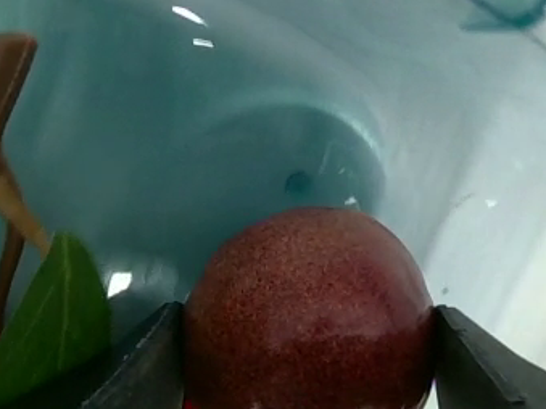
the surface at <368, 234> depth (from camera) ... 5.2 in
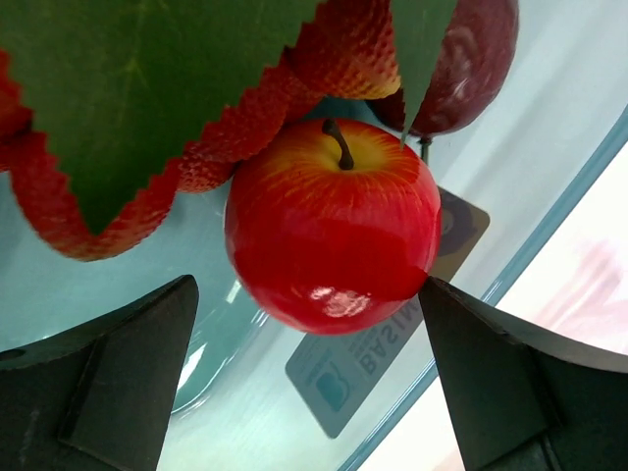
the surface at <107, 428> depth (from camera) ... 3.3 in
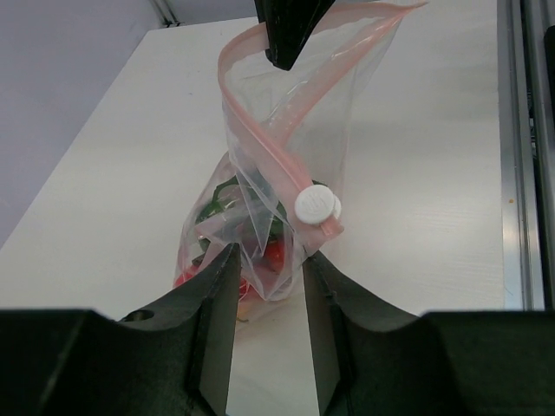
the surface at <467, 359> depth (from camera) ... 1.3 in
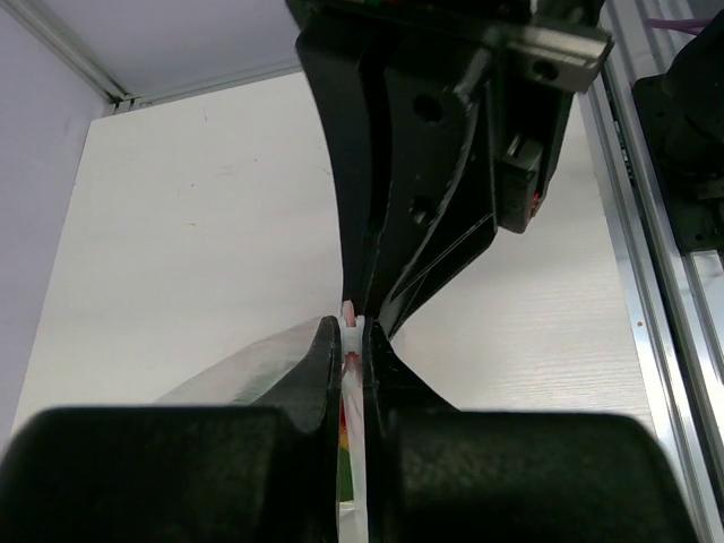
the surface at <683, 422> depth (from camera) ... 14.4 in
